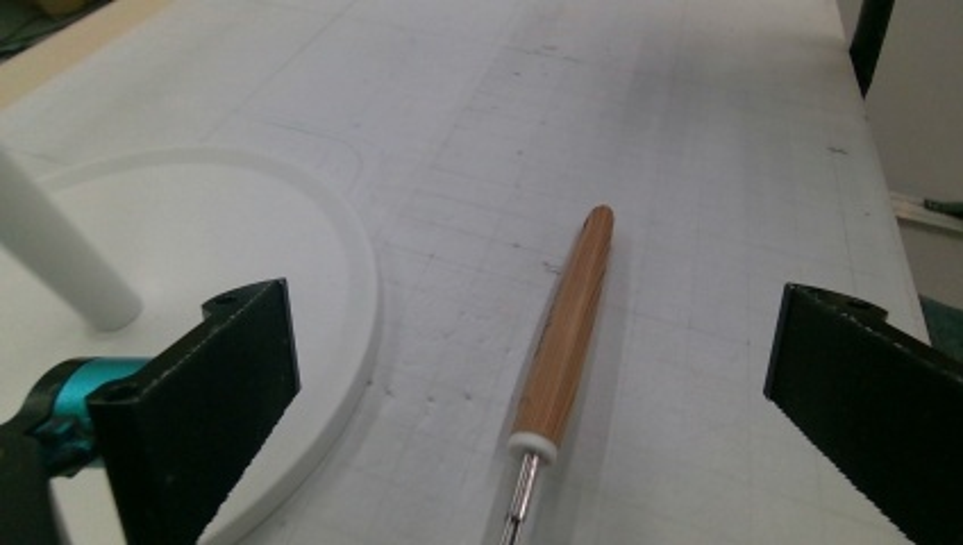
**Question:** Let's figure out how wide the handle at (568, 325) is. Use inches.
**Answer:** 0.6

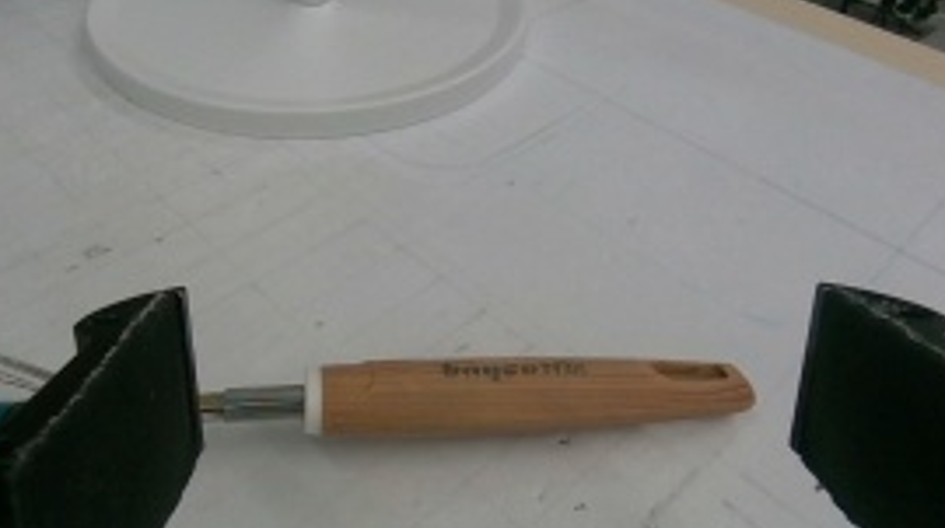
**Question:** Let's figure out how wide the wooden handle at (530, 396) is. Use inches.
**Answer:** 0.7

